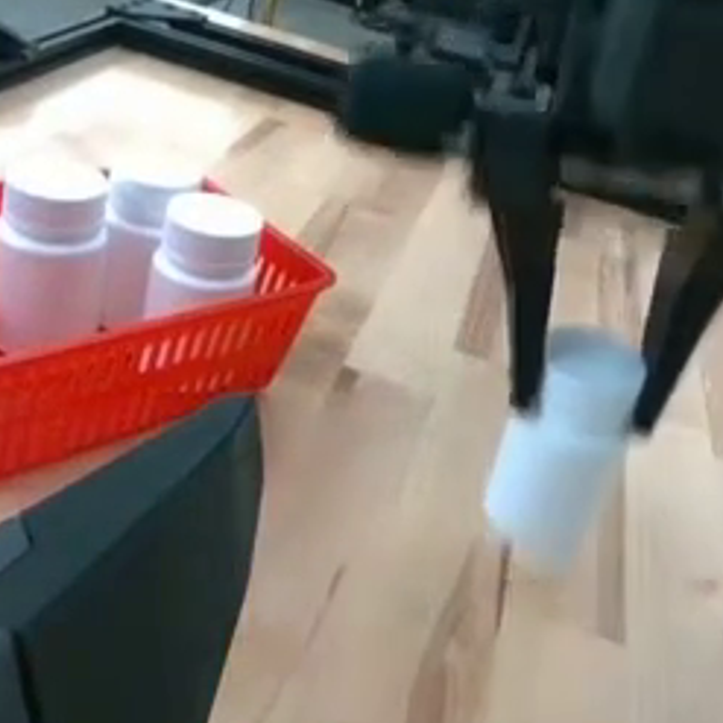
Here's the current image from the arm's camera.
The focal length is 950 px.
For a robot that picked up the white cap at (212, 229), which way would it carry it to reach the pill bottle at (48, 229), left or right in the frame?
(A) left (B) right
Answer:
(A)
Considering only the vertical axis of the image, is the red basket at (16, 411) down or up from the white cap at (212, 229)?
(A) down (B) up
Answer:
(A)
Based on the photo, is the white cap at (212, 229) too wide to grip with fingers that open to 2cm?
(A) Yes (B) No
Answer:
(A)
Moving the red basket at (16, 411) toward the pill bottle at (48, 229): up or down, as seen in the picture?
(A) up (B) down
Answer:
(A)
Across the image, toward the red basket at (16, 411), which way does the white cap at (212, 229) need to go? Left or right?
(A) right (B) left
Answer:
(B)
